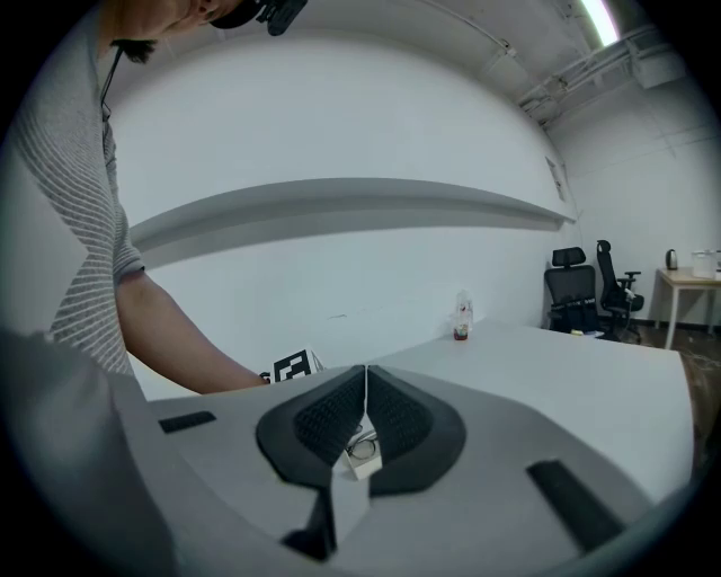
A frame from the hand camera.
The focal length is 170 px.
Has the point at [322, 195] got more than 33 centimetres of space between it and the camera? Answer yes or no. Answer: Yes
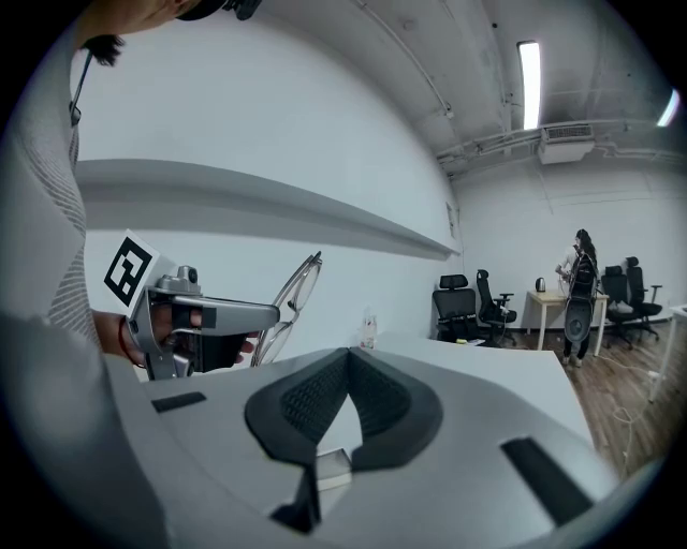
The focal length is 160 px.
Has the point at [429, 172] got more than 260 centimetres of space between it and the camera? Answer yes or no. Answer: No
